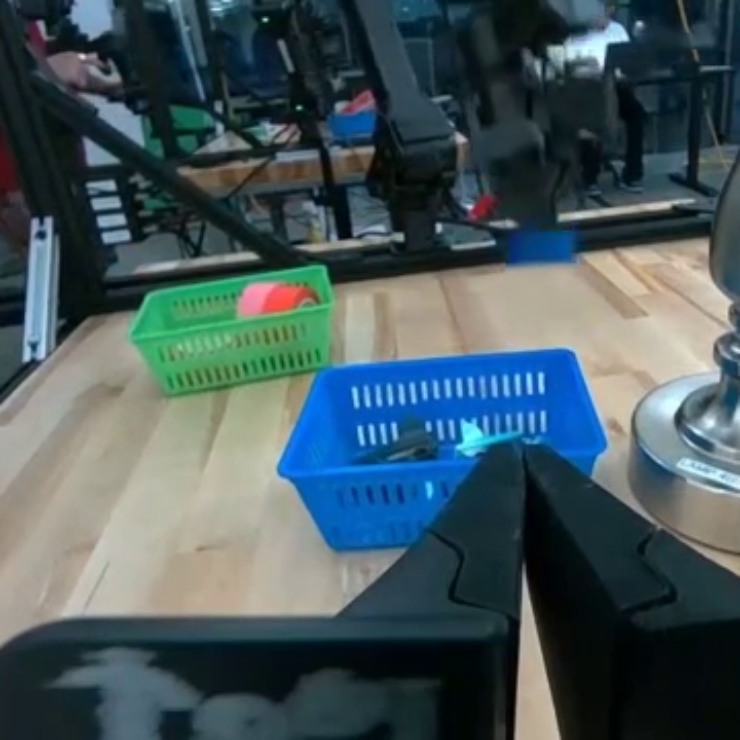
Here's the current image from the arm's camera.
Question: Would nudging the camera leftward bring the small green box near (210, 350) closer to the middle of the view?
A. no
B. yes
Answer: B

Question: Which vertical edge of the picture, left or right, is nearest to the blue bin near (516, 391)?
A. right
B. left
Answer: A

